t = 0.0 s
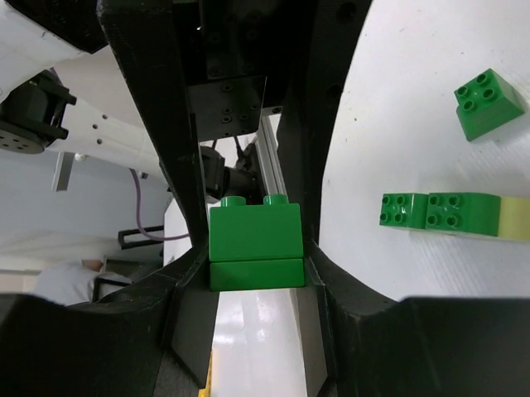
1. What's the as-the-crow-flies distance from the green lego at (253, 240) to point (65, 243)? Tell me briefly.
It comes to 2.98 m.
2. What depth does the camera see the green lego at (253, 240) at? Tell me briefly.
The depth is 0.11 m.
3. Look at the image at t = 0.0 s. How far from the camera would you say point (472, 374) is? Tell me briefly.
0.03 m or so.
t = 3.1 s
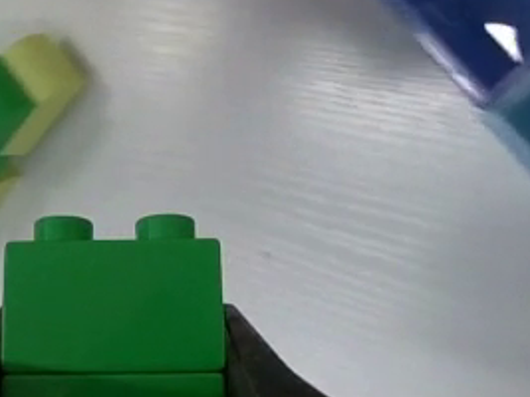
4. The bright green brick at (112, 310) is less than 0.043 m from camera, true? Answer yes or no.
No
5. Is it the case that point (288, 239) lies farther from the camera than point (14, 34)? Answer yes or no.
No
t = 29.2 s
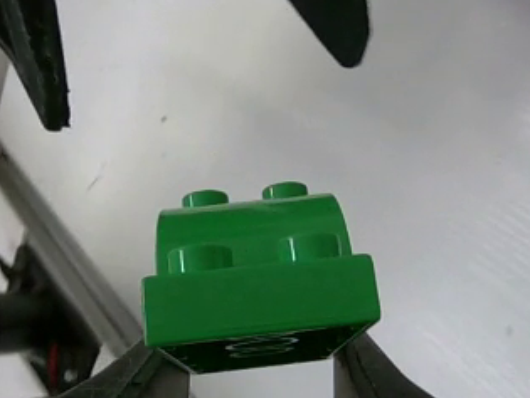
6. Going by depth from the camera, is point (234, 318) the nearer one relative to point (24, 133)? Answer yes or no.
Yes
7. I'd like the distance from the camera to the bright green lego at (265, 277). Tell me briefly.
About 0.09 m.
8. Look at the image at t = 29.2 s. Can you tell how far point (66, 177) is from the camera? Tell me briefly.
About 0.68 m from the camera.
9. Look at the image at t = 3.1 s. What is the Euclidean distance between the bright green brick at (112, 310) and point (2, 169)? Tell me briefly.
~0.27 m
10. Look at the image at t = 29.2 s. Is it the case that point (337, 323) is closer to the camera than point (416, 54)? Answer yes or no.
Yes
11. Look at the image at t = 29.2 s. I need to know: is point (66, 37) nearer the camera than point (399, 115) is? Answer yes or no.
No
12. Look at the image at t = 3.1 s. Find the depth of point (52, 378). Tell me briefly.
Estimated at 0.10 m.
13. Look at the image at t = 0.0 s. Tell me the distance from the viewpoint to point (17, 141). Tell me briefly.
Around 0.38 m.
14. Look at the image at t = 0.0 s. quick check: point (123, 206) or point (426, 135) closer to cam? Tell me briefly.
That would be point (426, 135).
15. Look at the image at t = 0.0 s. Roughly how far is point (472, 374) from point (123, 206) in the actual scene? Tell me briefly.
3.02 m
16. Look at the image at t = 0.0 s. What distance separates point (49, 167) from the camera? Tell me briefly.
That's 2.48 m.
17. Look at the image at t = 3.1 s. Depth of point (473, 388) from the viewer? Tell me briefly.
0.29 m or so.
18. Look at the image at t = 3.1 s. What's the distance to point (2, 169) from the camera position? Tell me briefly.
Estimated at 0.35 m.
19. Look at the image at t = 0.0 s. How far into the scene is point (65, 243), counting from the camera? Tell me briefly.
It's roughly 2.57 m from the lens.
